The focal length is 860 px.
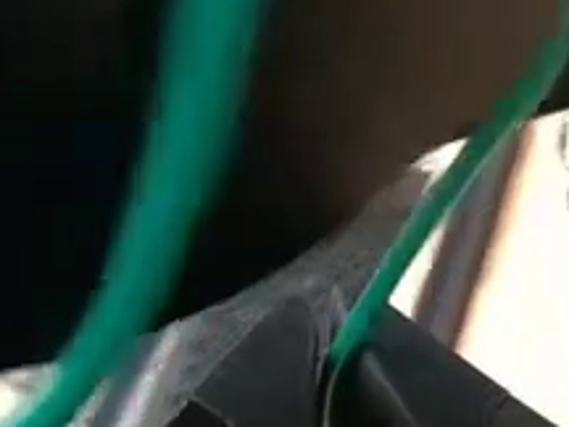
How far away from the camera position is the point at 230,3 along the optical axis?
54 mm

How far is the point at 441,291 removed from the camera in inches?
15.74

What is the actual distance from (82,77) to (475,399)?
44mm

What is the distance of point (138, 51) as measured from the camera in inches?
2.09

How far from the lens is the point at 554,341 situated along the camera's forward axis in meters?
0.37

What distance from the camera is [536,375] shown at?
14.35 inches

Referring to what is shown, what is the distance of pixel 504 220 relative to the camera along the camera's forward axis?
16.92 inches

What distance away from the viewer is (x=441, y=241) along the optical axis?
41.9 centimetres

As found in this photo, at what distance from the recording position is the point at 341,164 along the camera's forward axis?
6.6 cm

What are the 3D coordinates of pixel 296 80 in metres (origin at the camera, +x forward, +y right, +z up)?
(0.059, 0.001, 0.009)

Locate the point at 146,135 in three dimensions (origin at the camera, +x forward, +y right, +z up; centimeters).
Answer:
(5.7, -0.9, 0.5)

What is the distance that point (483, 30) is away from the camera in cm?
6.2

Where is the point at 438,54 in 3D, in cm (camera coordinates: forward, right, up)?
(6.2, 1.1, 1.2)
